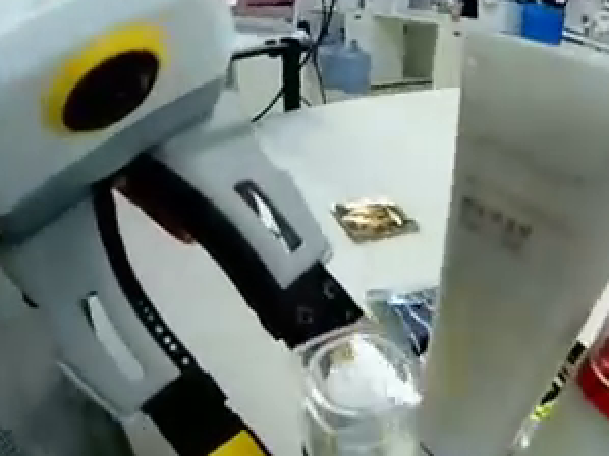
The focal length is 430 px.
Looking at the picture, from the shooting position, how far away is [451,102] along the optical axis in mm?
742

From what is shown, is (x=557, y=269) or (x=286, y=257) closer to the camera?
(x=557, y=269)

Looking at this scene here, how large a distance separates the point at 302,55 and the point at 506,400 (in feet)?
2.284

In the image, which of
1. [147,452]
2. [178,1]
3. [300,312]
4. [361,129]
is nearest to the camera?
[178,1]

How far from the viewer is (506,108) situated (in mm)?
93

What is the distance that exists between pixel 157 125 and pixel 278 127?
524 millimetres

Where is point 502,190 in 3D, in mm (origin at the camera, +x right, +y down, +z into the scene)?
(49, -11, 99)

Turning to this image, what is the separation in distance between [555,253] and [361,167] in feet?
1.307

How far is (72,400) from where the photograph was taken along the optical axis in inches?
9.01

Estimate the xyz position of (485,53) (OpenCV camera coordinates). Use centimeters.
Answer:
(4.3, -4.6, 9.5)

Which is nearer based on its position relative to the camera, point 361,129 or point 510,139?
point 510,139

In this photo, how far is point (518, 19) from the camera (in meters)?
2.392

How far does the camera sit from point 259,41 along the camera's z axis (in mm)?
576

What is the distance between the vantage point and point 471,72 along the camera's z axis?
0.332 feet

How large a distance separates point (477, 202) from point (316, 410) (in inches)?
2.65

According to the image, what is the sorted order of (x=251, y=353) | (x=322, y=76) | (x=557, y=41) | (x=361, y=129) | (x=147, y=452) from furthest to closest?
1. (x=322, y=76)
2. (x=557, y=41)
3. (x=361, y=129)
4. (x=251, y=353)
5. (x=147, y=452)

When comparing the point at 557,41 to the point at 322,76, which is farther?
the point at 322,76

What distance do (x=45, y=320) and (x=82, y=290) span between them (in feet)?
0.045

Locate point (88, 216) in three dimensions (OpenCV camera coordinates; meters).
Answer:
(-0.061, -0.005, 0.111)

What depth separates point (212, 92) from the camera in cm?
11.6

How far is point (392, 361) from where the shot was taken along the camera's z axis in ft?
0.329

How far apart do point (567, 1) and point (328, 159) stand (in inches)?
216.22

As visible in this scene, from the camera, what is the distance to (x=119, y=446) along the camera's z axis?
207mm
